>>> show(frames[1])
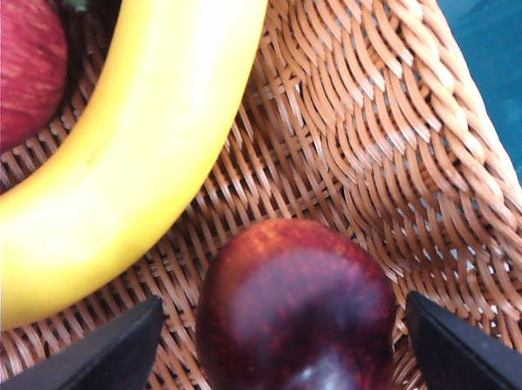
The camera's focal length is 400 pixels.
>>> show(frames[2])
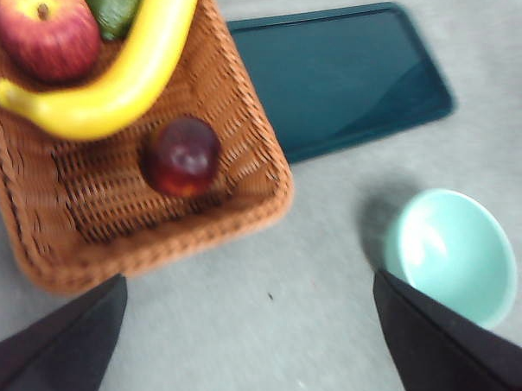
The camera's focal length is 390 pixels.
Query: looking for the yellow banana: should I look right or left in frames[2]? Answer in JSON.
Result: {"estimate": "left"}
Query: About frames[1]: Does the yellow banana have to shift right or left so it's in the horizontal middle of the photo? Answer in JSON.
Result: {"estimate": "right"}
